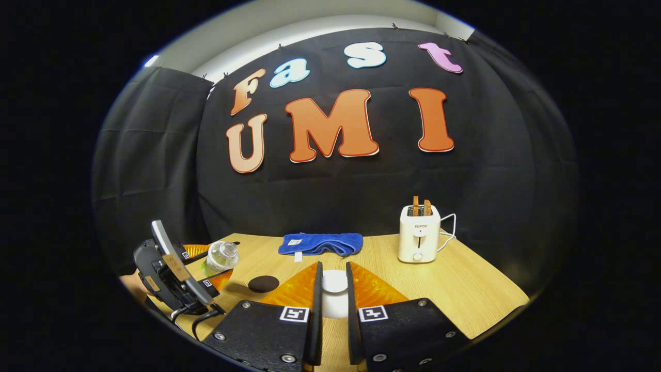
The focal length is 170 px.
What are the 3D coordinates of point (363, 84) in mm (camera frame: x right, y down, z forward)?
(125, -471, 508)

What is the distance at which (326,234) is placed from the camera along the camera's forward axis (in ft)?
2.089

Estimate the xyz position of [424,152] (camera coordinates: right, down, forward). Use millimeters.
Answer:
(313, -146, 481)

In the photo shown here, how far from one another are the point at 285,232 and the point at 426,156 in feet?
2.189

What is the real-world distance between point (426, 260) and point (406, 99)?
0.596 m

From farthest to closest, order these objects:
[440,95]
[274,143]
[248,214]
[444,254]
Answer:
[248,214] > [274,143] > [440,95] > [444,254]

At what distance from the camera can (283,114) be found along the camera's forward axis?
62.0cm

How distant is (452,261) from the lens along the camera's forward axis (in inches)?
12.44

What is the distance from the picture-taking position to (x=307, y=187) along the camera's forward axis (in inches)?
24.76

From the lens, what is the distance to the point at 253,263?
47.0 cm

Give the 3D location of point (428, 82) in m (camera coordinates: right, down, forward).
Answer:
(0.378, -0.478, 0.420)

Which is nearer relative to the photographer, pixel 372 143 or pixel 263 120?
pixel 372 143

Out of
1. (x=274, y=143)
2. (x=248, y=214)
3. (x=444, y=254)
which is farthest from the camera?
(x=248, y=214)

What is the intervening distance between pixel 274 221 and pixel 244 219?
0.194 meters

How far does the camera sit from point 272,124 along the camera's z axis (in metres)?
0.638

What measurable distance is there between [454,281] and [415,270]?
0.118 meters

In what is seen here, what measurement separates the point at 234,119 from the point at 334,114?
22.86 inches

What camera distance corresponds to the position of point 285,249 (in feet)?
1.845

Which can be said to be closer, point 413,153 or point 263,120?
point 413,153

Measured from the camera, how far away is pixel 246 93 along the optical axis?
0.676m

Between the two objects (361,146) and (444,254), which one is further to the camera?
(361,146)

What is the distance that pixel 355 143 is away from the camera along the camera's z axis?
0.549m

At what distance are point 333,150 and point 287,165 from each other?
19.8 centimetres
